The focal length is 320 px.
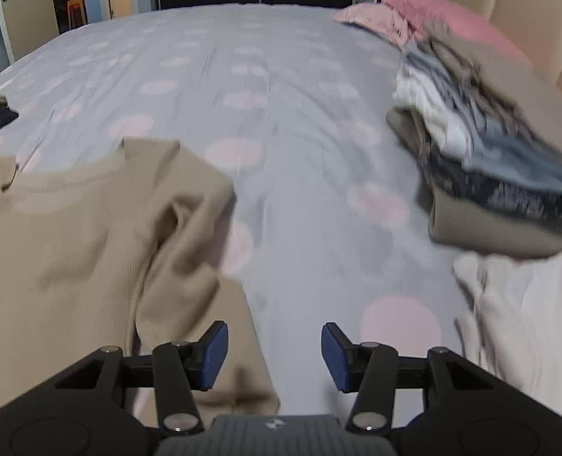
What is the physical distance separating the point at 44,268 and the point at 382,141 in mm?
433

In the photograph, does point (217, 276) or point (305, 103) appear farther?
point (305, 103)

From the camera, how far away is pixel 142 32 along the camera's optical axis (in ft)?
2.80

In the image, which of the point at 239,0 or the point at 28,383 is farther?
the point at 239,0

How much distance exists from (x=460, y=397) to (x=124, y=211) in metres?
0.30

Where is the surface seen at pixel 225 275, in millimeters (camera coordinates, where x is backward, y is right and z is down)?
(-263, -46, 39)

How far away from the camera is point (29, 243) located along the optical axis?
0.26m

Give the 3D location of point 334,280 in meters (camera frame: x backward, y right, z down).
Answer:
(-0.265, 0.045, 0.044)

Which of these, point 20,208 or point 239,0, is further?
point 239,0

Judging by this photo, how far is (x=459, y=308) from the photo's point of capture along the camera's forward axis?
0.25 meters

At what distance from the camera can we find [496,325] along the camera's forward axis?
18.9cm

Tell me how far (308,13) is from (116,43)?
75.2 cm

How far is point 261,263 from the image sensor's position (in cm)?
27.3

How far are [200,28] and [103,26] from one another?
63.5cm

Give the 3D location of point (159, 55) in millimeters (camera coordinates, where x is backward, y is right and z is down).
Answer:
(-654, -289, -424)

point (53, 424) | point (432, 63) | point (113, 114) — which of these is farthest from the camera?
point (113, 114)

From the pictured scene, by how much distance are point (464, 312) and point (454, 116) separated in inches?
7.57

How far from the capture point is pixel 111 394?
5.8 cm

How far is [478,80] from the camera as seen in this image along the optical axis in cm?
25.7

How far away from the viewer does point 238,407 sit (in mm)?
184

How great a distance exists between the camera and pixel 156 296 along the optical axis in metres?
0.20

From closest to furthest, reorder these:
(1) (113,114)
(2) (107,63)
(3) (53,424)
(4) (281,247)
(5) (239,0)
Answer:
(3) (53,424) < (4) (281,247) < (1) (113,114) < (2) (107,63) < (5) (239,0)

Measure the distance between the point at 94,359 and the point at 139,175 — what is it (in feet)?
0.89
